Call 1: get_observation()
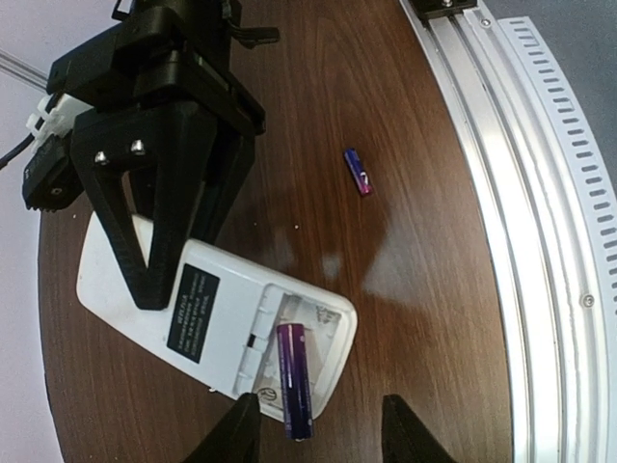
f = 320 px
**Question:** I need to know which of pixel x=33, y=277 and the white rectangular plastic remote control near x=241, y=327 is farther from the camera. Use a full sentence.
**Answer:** Comparing the white rectangular plastic remote control near x=241, y=327 and pixel x=33, y=277, the more distant object is pixel x=33, y=277.

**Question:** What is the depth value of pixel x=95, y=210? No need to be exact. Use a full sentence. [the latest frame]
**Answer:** From the lens, pixel x=95, y=210 is about 11 centimeters away.

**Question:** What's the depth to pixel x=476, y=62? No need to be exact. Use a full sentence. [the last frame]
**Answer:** Pixel x=476, y=62 has a depth from the camera of 25 centimeters.

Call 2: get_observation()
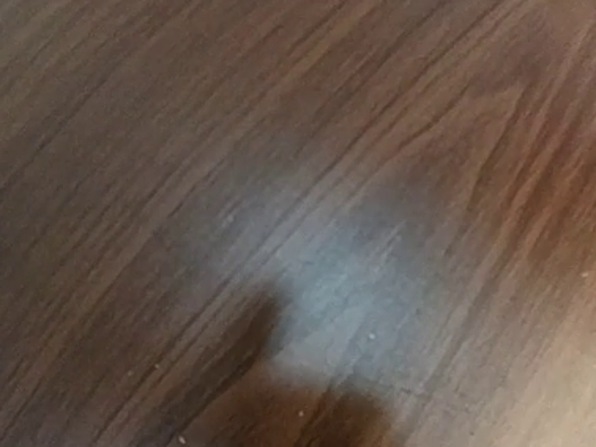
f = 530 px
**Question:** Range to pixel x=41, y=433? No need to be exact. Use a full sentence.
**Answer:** The camera sees pixel x=41, y=433 at a depth of 13 centimeters.

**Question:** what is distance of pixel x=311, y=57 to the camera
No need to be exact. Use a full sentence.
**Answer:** In this image, the depth of pixel x=311, y=57 is roughly 15 centimeters.

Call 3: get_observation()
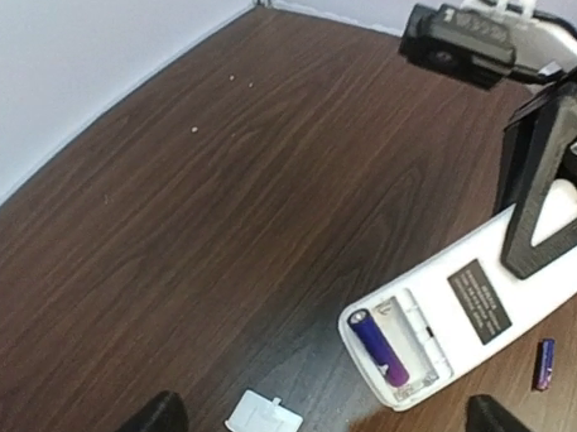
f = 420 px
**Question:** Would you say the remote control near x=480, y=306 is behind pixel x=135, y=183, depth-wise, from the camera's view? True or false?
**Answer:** false

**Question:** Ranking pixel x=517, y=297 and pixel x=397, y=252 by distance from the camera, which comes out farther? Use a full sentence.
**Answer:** For pixel x=517, y=297 versus pixel x=397, y=252, the deeper object is pixel x=397, y=252.

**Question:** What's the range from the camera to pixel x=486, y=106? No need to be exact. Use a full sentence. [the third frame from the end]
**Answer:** The distance from the camera to pixel x=486, y=106 is 24 centimeters.

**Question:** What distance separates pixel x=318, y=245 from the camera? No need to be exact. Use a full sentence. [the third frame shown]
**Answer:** As far as I can tell, pixel x=318, y=245 is 39 centimeters from the camera.

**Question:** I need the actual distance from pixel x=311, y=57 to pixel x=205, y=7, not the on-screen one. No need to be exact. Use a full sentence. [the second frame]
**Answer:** The estimated distance from pixel x=205, y=7 to pixel x=311, y=57 is 4 centimeters.

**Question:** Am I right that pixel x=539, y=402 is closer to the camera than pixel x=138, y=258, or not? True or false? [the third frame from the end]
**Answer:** false

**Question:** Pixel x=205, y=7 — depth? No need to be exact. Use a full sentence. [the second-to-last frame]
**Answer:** Along the camera's viewing axis, pixel x=205, y=7 is 16 centimeters out.

